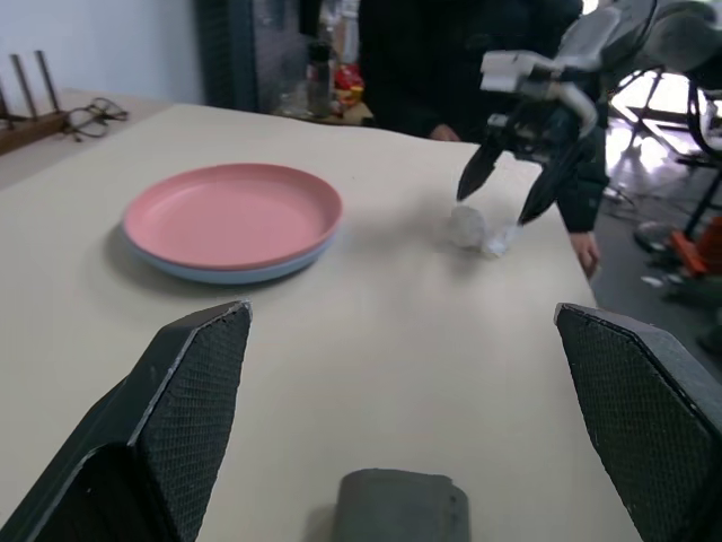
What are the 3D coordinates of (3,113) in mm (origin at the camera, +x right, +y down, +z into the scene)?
(-488, -220, 596)

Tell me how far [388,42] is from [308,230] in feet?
2.042

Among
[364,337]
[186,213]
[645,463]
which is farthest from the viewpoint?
[186,213]

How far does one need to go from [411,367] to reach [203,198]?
0.289 metres

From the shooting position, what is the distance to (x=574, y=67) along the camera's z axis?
35.3 centimetres

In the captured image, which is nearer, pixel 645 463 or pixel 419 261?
pixel 645 463

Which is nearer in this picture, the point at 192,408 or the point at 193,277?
the point at 192,408

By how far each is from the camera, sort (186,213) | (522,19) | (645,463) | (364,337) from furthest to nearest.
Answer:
1. (522,19)
2. (186,213)
3. (364,337)
4. (645,463)

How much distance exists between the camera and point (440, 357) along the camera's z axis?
0.302 metres

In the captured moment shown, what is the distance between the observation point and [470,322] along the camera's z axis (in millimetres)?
336

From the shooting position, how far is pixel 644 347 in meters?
0.072

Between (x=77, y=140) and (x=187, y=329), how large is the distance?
2.096 ft

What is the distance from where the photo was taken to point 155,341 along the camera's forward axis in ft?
0.244

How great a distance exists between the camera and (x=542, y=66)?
345mm

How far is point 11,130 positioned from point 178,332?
664 mm

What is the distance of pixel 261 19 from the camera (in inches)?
46.19

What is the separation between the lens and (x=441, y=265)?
396 millimetres

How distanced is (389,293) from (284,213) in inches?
5.73

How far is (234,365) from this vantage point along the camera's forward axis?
0.090 metres

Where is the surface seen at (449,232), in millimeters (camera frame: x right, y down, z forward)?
(87, -41, 439)

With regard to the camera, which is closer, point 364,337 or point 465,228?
point 364,337

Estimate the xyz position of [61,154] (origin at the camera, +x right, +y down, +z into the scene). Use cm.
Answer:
(-37.1, -14.8, 54.1)

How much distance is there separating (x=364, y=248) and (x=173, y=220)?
0.182 meters
